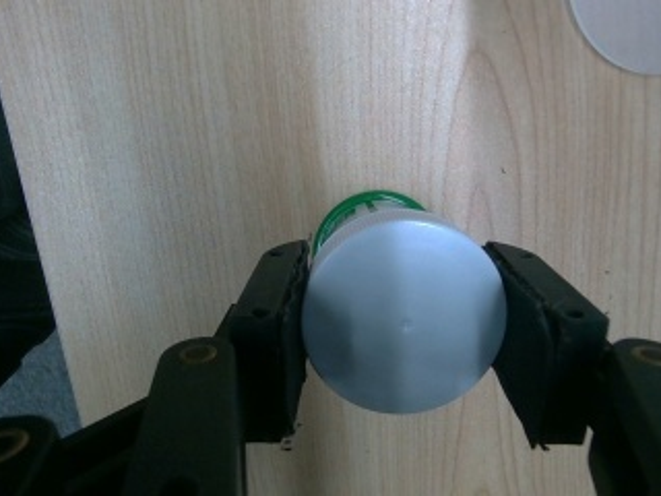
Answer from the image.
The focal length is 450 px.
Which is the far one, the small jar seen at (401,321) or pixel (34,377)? pixel (34,377)
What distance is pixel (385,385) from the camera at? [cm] about 8.3 cm
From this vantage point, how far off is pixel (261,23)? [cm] about 12.3 cm
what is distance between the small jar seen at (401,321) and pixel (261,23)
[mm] about 91 mm
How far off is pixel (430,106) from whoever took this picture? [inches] about 5.0 in
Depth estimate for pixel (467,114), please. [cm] about 12.8 cm
